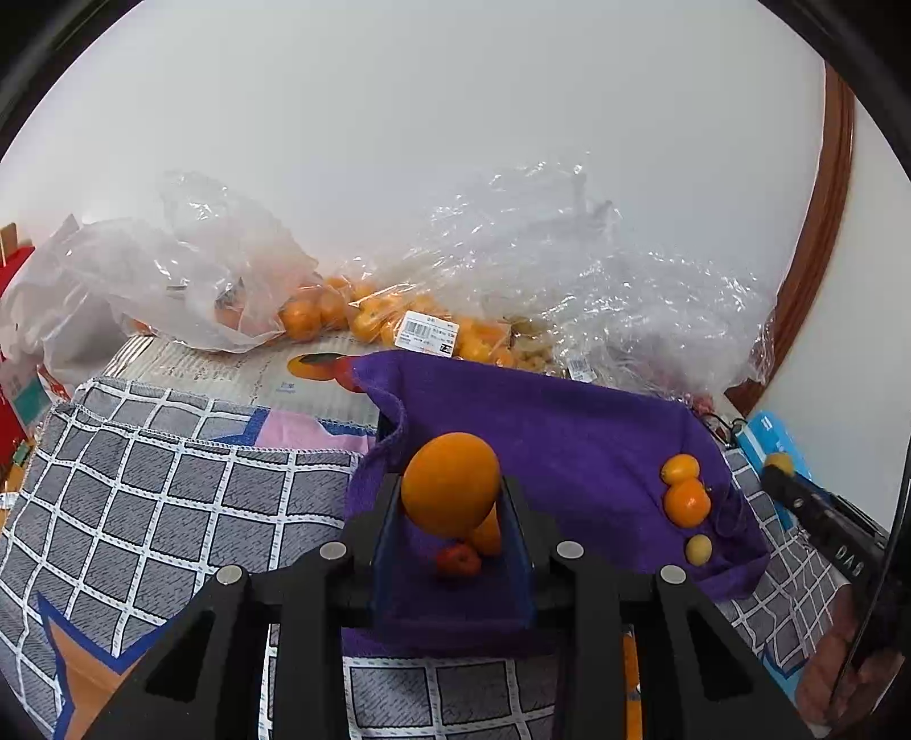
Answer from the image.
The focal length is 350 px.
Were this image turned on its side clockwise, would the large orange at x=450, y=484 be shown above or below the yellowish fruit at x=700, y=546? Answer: above
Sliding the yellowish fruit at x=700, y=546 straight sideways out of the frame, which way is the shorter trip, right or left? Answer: right
